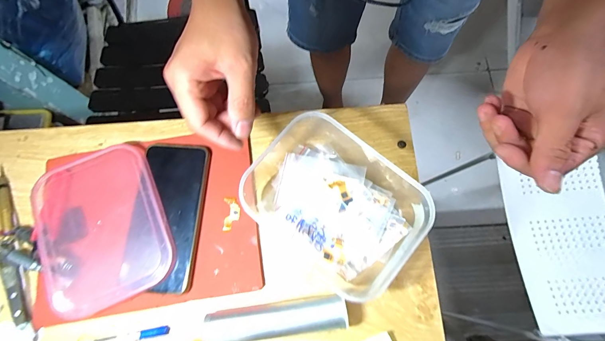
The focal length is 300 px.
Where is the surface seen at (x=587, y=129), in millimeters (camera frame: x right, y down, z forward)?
(214, -31, 225)

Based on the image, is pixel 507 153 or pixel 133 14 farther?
pixel 133 14

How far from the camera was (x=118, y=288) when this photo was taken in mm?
311

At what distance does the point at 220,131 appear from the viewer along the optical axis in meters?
0.28

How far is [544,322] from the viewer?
0.59 meters

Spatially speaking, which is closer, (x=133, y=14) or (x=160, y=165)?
(x=160, y=165)

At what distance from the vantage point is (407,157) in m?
0.37

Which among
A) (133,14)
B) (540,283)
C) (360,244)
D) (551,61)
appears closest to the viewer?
(551,61)

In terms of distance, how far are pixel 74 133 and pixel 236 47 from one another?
286 millimetres

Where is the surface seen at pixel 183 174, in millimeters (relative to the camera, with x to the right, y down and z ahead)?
(-140, 5, 354)

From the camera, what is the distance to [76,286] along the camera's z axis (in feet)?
1.01

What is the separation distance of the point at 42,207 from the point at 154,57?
54.9 cm

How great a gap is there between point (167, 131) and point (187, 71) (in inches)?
6.56

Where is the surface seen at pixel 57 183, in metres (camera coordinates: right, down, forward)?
(-0.285, 0.015, 0.347)

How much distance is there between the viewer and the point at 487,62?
1167mm

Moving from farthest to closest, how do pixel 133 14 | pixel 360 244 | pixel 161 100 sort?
pixel 133 14
pixel 161 100
pixel 360 244

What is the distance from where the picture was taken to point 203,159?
35.9 centimetres

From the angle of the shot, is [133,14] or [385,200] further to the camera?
[133,14]

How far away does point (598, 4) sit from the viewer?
226mm

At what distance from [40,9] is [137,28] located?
1.014 feet

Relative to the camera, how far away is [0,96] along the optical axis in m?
0.72

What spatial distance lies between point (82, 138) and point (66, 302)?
19.8 cm

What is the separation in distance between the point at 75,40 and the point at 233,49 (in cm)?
98.1
